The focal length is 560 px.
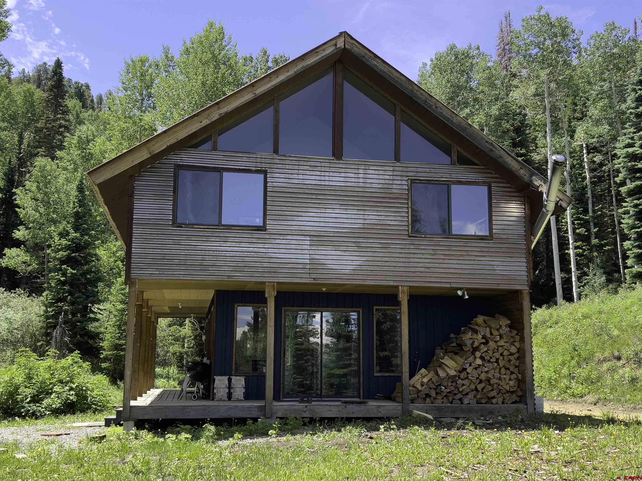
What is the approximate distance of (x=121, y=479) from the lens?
21.5 feet

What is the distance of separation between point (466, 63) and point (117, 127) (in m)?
20.2

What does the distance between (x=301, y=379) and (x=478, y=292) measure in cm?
477

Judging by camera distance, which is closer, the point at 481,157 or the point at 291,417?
the point at 291,417

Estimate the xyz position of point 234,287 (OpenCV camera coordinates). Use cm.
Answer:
(-199, 109, 1286)

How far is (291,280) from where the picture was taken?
11469 millimetres

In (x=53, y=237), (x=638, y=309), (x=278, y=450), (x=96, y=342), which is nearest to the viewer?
(x=278, y=450)

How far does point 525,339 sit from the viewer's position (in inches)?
483

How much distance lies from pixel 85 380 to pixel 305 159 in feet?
29.9

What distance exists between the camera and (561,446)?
26.6 feet

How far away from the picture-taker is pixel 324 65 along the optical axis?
12.3 metres

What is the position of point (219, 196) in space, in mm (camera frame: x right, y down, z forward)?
(-2102, -911, 11547)

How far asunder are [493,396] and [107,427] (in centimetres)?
818

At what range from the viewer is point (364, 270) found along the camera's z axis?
38.8 ft

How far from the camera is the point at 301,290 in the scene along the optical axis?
43.7ft

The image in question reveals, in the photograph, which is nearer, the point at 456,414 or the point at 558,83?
the point at 456,414

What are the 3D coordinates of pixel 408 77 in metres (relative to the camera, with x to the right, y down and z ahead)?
(1.90, -3.54, 12.08)

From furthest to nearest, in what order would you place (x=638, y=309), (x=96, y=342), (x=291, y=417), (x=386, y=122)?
1. (x=96, y=342)
2. (x=638, y=309)
3. (x=386, y=122)
4. (x=291, y=417)

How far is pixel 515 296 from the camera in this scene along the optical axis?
42.6ft

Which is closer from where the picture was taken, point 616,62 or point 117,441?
point 117,441

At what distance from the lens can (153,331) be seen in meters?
19.9

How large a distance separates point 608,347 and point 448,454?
35.9ft

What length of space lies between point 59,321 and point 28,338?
2.67m
